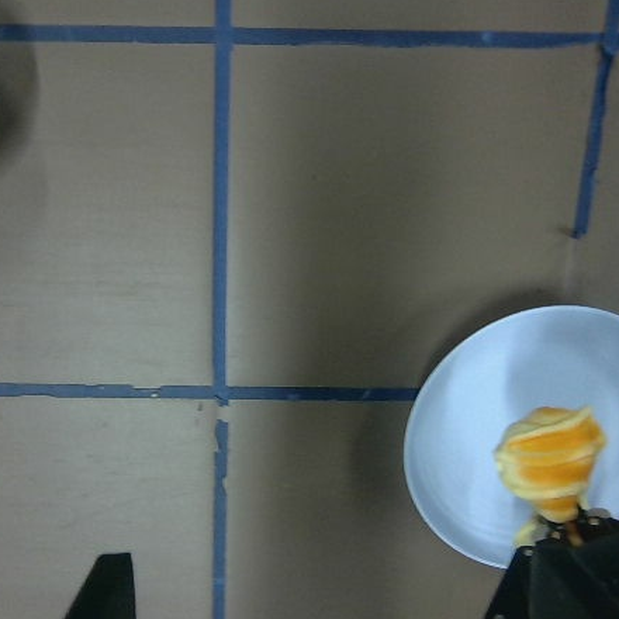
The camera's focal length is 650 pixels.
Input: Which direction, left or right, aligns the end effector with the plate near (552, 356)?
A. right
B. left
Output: A.
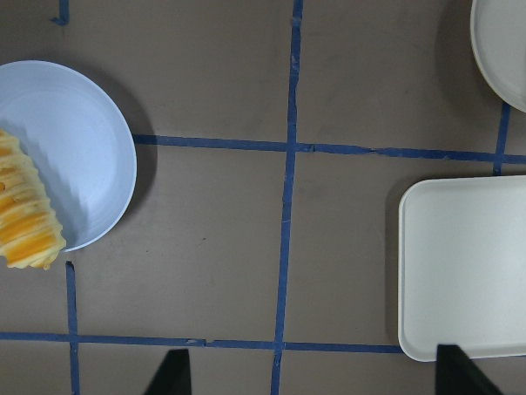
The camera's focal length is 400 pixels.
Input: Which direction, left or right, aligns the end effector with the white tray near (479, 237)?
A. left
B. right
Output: B.
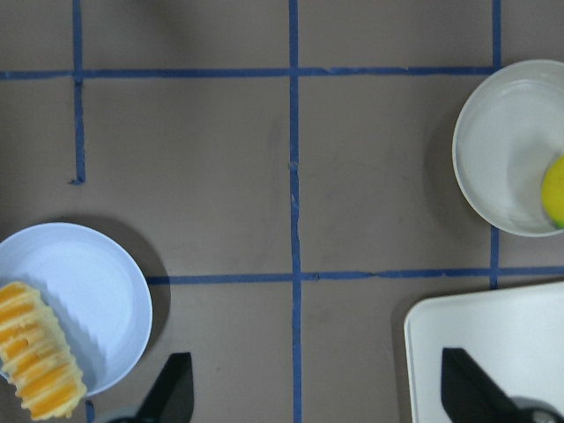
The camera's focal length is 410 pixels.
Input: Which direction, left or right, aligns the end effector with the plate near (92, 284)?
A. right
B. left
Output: B.
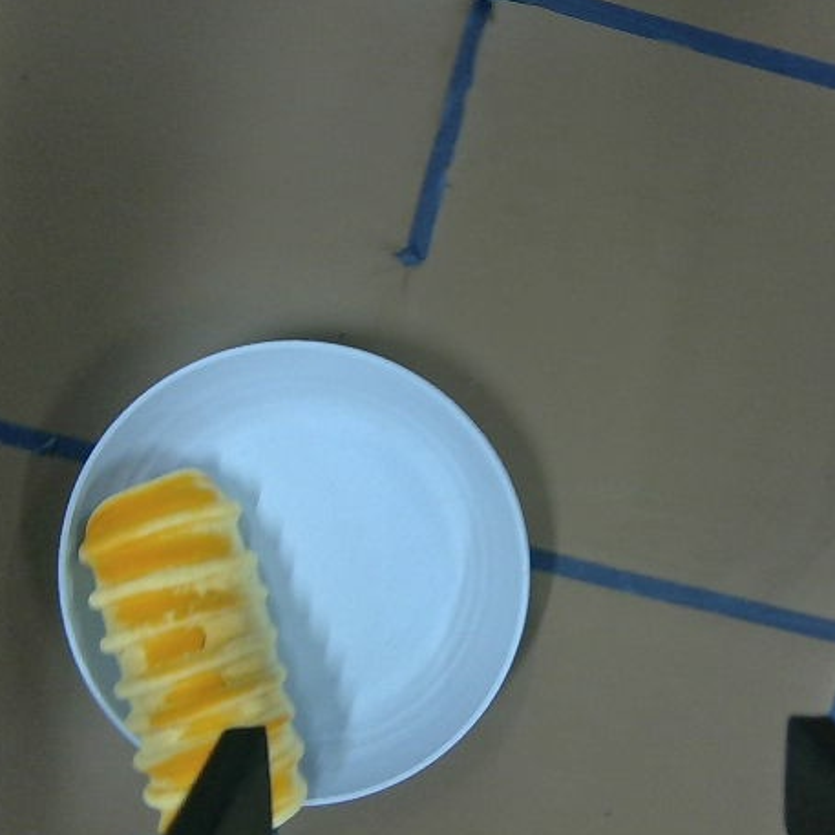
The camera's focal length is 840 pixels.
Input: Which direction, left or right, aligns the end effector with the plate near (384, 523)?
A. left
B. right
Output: A.
